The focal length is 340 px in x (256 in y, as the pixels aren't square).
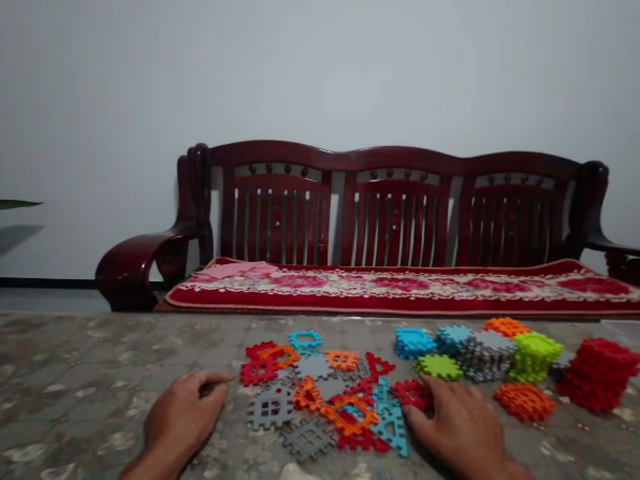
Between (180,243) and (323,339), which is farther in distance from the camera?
(180,243)

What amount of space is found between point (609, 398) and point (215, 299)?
0.883m

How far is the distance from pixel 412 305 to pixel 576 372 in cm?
52.2

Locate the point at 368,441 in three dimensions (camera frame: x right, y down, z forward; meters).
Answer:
(0.054, 0.302, 0.361)

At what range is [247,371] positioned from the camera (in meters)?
0.478

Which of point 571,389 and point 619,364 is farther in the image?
point 571,389

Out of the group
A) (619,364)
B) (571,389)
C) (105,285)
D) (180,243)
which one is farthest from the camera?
(180,243)

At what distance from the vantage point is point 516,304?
989 mm

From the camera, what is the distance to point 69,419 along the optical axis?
0.397 m

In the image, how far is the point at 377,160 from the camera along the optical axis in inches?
56.14

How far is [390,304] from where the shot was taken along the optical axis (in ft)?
3.152

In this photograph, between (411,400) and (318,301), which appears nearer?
(411,400)

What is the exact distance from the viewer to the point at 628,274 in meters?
1.262

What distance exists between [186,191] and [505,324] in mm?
1271

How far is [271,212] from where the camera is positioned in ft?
4.638

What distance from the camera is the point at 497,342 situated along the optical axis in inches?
18.22

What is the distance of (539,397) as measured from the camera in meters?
0.418

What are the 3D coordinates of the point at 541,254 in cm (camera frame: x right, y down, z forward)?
(97.8, 8.5, 146.1)

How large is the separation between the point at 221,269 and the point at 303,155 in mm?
684

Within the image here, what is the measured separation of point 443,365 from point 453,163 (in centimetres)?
120.0

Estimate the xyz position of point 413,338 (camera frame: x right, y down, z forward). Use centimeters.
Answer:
(15.2, 21.2, 53.4)

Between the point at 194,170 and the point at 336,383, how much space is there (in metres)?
1.187

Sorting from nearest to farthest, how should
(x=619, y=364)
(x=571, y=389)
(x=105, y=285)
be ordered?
1. (x=619, y=364)
2. (x=571, y=389)
3. (x=105, y=285)
